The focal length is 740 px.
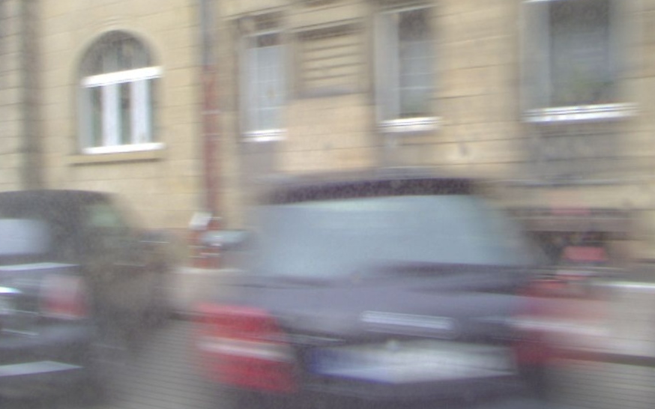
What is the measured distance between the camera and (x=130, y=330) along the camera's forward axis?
19.5 ft

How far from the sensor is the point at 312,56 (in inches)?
397

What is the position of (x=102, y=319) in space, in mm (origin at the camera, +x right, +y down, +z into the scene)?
(-1440, 706, 4706)

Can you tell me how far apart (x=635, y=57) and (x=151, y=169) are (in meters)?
7.18

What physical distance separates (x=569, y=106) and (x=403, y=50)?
2353mm

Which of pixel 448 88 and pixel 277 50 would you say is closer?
pixel 448 88

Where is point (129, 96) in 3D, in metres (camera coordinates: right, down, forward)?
(-3.71, -1.95, 13.81)

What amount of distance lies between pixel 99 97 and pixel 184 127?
272 centimetres

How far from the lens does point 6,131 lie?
12928 mm

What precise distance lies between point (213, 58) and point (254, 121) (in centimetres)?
106

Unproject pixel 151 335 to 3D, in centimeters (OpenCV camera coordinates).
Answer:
(-165, 119, 691)

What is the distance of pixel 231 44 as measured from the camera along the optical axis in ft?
35.1

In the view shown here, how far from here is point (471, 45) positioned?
28.5 feet

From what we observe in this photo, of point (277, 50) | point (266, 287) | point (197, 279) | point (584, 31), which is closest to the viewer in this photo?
point (266, 287)

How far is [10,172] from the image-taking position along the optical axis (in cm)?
1286

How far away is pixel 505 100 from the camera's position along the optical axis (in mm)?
8470

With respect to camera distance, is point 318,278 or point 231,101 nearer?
point 318,278

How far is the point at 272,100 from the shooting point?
1072 cm

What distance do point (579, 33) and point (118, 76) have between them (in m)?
7.37

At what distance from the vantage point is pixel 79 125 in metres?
12.6

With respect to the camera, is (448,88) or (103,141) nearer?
(448,88)

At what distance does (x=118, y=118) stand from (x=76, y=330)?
27.0 feet

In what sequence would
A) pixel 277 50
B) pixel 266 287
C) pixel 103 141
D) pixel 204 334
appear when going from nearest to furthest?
pixel 266 287 → pixel 204 334 → pixel 277 50 → pixel 103 141
